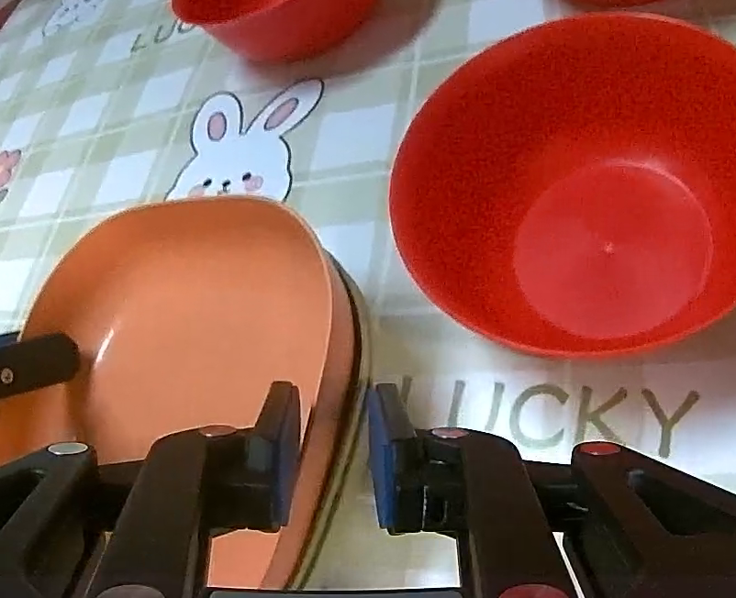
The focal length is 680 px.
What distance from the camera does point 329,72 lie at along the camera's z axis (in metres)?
0.32

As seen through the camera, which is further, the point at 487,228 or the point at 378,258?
the point at 378,258

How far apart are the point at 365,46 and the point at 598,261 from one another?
17.4cm

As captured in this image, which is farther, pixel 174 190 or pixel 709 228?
pixel 174 190

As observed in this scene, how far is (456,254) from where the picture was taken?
0.700 ft

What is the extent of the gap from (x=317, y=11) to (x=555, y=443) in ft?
0.71

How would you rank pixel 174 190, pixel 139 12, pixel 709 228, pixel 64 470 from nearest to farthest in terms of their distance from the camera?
pixel 64 470 < pixel 709 228 < pixel 174 190 < pixel 139 12

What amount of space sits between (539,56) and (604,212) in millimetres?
57

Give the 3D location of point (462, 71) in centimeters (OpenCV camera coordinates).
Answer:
(3.1, -7.4, 21.5)

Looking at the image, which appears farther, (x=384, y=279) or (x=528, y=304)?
(x=384, y=279)

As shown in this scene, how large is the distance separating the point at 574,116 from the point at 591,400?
0.317ft

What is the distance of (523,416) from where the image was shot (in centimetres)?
20.4

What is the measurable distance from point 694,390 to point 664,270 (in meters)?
0.04

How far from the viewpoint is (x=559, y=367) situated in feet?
0.68

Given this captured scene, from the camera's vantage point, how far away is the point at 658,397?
0.19 meters

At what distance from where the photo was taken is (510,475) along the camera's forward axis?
85mm

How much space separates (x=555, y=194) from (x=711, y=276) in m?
0.06

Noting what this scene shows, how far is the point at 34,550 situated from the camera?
63mm

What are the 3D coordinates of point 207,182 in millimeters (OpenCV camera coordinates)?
(-77, -55, 320)

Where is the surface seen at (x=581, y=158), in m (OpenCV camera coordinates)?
(0.075, -0.048, 0.230)

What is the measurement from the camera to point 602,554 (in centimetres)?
7.3

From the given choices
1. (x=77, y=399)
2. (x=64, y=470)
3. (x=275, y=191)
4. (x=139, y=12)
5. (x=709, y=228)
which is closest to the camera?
(x=64, y=470)

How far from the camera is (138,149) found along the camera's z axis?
0.36m
